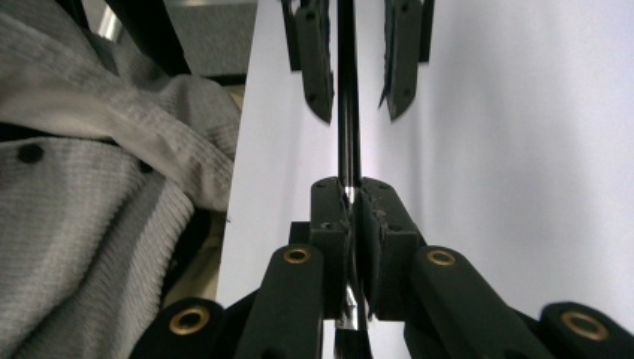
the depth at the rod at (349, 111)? 106 mm.
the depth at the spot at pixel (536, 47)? 215 mm.
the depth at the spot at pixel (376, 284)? 76 mm.
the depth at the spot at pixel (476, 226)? 185 mm.
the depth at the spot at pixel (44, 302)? 233 mm.
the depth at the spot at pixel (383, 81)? 223 mm.
